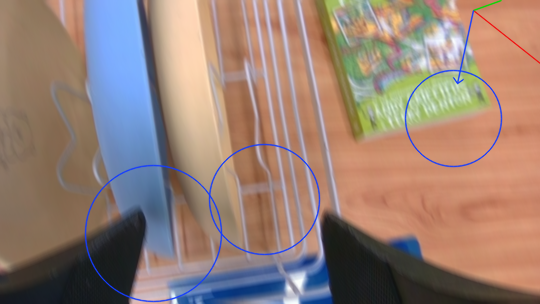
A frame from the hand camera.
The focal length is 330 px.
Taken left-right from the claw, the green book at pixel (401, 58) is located 16.5 cm to the right.
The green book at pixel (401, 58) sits 32.6 cm from the camera.
